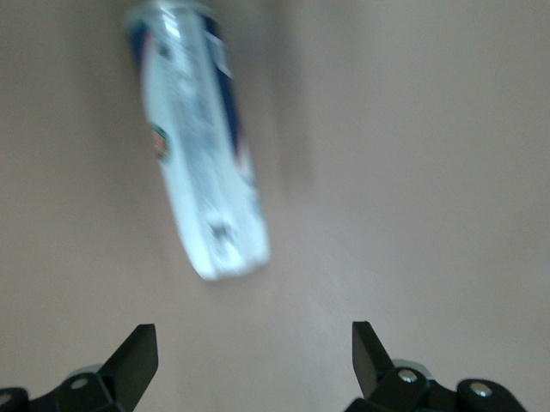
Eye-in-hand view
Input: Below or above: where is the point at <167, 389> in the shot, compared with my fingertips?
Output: In the shot, the point at <167, 389> is below the fingertips.
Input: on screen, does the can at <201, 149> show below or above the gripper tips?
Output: The can at <201, 149> appears above the gripper tips in the photo.
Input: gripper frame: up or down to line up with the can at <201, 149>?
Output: It's up.
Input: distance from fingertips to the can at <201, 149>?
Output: About 5.8 inches straight-line.
